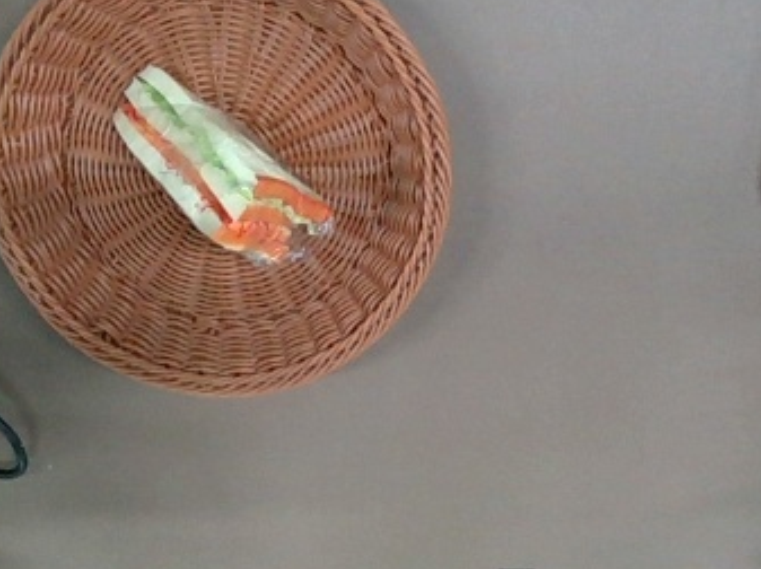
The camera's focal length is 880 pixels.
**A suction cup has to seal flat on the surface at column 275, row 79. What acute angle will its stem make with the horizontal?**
88 deg

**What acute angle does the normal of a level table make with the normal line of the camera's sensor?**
16 deg

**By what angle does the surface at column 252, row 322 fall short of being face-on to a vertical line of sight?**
34 deg

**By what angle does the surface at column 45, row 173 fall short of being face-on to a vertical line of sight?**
49 deg

